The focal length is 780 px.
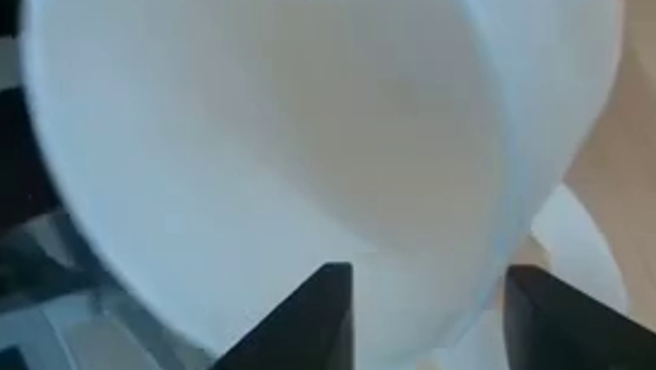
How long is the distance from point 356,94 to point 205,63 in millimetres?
34

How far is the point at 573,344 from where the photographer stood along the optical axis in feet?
0.27

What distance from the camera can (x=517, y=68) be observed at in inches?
3.83

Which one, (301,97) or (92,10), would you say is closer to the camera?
(92,10)

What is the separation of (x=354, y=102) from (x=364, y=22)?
0.056 feet

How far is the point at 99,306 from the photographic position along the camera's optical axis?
41.34 inches

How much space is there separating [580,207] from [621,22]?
44 mm

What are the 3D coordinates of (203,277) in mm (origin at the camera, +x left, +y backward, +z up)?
(22, -143, -17)

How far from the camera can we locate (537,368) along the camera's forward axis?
9.3 centimetres

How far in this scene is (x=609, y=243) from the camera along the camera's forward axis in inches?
7.52

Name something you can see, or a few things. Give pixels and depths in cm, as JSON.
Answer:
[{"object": "handle", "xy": [585, 243], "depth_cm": 18.0}]

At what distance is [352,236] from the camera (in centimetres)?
16.0

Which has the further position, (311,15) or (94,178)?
(311,15)

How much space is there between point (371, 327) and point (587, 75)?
0.190 feet

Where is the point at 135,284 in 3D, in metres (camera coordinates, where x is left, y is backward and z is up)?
(0.033, -0.140, -0.017)

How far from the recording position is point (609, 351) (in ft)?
0.26

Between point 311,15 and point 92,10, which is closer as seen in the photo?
point 92,10

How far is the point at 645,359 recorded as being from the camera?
77mm
